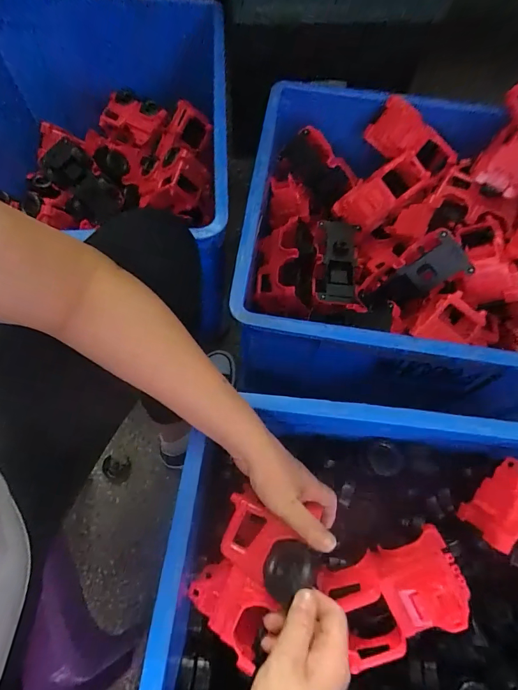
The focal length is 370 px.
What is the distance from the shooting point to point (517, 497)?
0.382 meters

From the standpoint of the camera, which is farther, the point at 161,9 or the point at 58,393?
the point at 161,9

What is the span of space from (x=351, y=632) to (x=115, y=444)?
50.8cm

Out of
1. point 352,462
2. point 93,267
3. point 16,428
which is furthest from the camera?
point 16,428

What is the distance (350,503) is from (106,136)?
0.986 metres

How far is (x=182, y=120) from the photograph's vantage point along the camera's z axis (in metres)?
0.799

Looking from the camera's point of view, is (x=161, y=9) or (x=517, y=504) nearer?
(x=517, y=504)

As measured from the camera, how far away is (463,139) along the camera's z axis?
0.680m

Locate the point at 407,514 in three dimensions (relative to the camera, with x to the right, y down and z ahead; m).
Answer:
(0.185, 0.212, 0.466)

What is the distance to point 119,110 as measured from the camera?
0.865 meters

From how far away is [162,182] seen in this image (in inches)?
29.58

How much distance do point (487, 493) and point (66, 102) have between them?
1189 mm

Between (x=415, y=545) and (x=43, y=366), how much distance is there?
20.17 inches

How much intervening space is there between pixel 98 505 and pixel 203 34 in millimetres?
926

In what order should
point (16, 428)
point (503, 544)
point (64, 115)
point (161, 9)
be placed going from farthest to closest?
point (64, 115) → point (161, 9) → point (16, 428) → point (503, 544)

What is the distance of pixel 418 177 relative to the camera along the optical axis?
61.8cm

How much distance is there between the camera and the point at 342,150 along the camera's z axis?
759 mm

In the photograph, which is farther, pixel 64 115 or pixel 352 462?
pixel 64 115

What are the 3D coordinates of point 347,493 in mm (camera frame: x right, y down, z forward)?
(107, 180, 455)

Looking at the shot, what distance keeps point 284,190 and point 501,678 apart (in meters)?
0.768

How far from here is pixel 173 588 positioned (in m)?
0.347

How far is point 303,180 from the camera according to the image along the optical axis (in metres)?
0.707

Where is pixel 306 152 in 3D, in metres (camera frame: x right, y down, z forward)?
(0.085, -0.345, 0.670)
